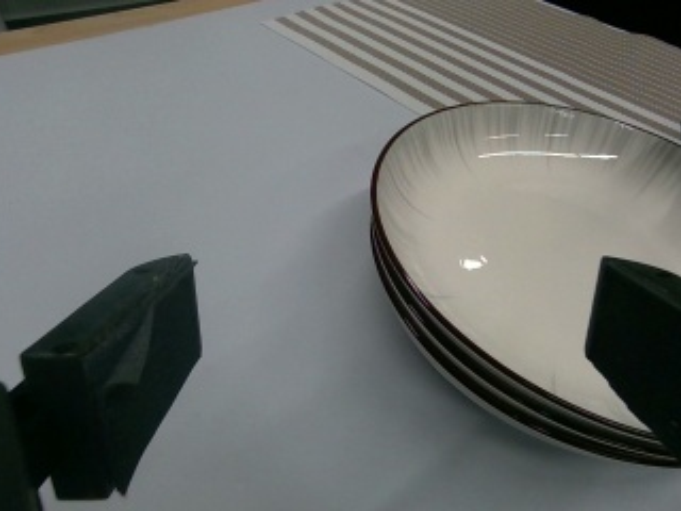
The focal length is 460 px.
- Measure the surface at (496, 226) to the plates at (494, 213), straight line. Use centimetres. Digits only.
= 0.8
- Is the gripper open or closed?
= It is open.
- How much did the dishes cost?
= I can't tell the price of the dishes from the photo.
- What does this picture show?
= A stack of shallow off-white dishes with dark rims sits on a pale surface near a striped mat, with the dark fingers of a gripper in the foreground.
